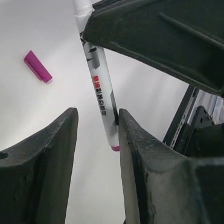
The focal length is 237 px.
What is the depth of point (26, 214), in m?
0.063
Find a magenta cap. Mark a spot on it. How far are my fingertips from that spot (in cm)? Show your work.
Where the fingertips would meet: pixel (108, 116), depth ≈ 14.9 cm
Magenta cap: pixel (38, 66), depth ≈ 28.0 cm
Forward = object depth - fingertip depth = 28.0 - 14.9 = 13.1 cm
Right of the fingertips ≈ -8.2 cm
Down from the fingertips ≈ -4.2 cm
Total distance = √(forward² + right² + down²) = √(13.1² + (-8.2)² + (-4.2)²) = 16.0 cm
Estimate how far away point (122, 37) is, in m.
0.110
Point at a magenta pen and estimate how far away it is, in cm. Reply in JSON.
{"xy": [98, 88], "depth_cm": 12.9}
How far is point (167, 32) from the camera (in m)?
0.111
